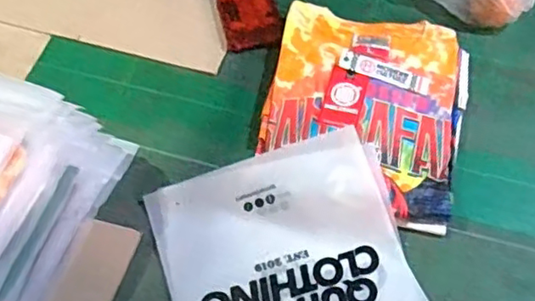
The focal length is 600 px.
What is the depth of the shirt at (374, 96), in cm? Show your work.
Opposite edges: (432, 23), (399, 225)
Physical size ≈ 25.1 cm
Size in pixels = sqrt((432 - 399)^2 + (225 - 23)^2) = 205 px
Depth = focal length * physical size / size in pixels = 600 * 25.1 / 205 = 73.5 cm
